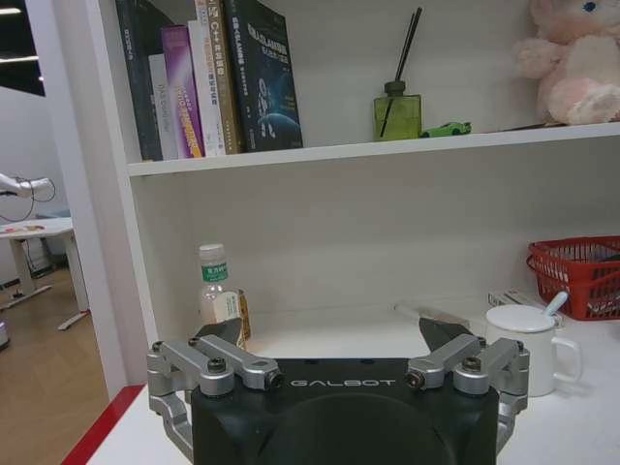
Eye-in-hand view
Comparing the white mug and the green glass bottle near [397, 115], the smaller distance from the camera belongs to the white mug.
